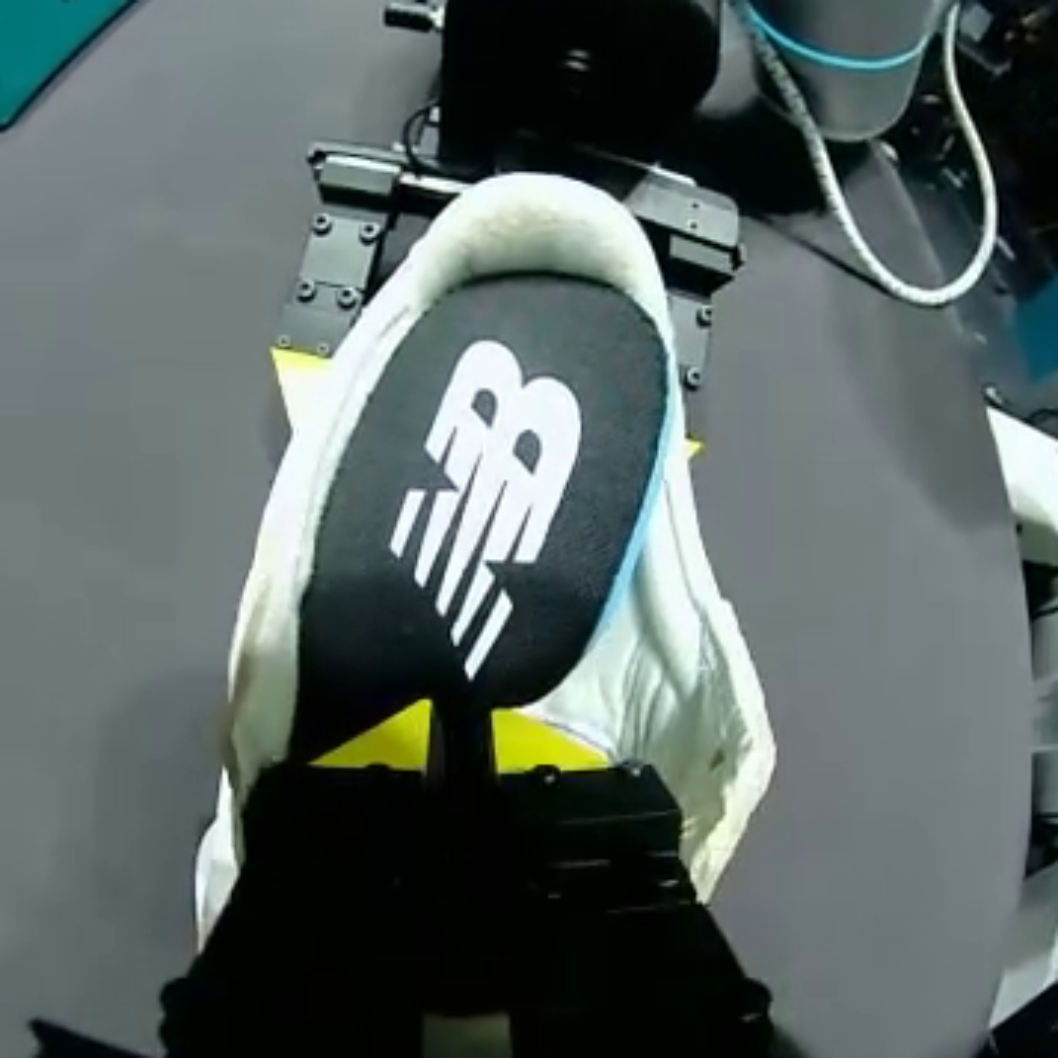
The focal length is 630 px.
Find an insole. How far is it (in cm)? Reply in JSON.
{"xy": [496, 481], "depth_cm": 10.8}
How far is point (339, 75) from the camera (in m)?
0.291
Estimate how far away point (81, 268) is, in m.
0.214
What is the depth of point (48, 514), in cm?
17.6
